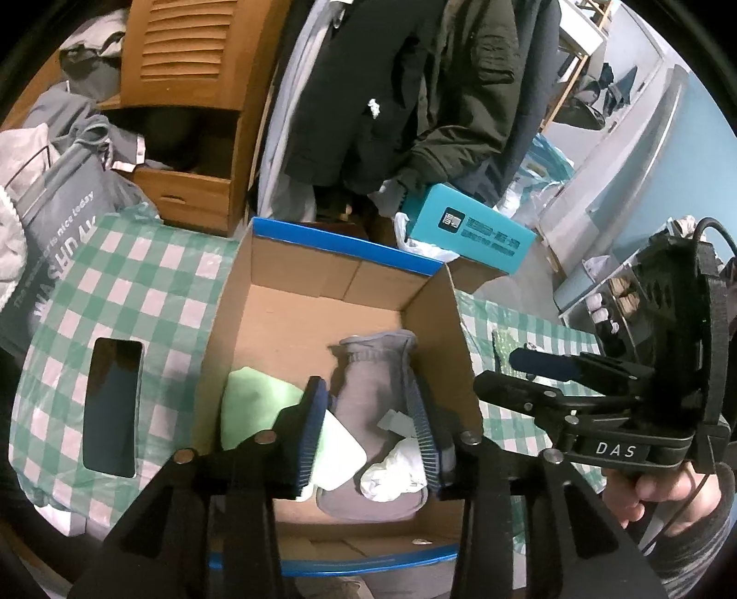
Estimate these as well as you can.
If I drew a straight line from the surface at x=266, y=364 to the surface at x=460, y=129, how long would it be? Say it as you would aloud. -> Fifty-five centimetres
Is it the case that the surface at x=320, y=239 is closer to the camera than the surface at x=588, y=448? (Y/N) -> N
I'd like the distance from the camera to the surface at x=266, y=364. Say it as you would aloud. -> Thirty centimetres
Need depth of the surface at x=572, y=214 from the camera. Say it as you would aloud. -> One hundred forty-eight centimetres
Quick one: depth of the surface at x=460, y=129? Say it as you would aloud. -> Forty-seven centimetres
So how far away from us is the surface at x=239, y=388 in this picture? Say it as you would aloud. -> Twenty-six centimetres
